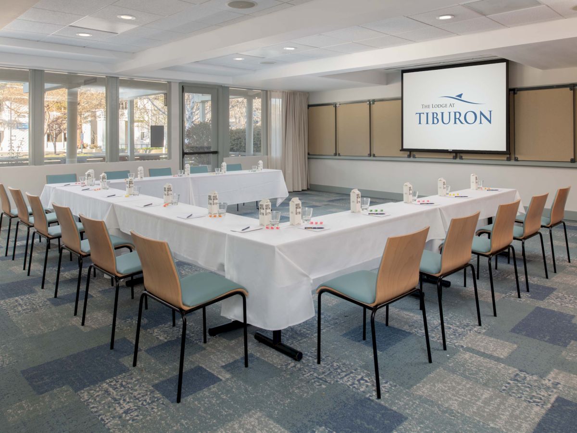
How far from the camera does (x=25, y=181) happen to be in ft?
26.3

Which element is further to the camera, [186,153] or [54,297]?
[186,153]

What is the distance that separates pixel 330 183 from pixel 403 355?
9.11 metres

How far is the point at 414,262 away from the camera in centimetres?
288

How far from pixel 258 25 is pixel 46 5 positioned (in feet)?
7.50

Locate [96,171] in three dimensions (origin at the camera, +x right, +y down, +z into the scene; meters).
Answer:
(-3.50, -0.83, 8.81)

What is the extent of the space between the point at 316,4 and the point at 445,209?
2422 millimetres

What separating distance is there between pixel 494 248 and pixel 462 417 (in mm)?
1903

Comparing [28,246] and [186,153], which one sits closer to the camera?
[28,246]

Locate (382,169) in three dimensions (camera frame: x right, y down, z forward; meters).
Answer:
(2.09, -1.06, 10.80)

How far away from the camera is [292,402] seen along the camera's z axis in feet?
8.36

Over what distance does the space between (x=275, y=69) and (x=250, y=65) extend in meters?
0.53

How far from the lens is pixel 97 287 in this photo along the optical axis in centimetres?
451

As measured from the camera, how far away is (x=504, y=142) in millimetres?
8516

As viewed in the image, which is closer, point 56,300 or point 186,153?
point 56,300

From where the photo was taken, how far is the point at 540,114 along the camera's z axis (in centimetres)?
822

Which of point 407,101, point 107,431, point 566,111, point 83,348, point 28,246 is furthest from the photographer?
point 407,101

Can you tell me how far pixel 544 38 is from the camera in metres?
5.93

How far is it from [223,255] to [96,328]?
1174 millimetres

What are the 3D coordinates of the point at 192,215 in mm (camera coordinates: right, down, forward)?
(-774, -6, 3875)

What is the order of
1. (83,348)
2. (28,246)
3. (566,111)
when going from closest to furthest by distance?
(83,348) → (28,246) → (566,111)

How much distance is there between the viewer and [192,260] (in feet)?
11.6

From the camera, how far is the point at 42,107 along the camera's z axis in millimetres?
8242
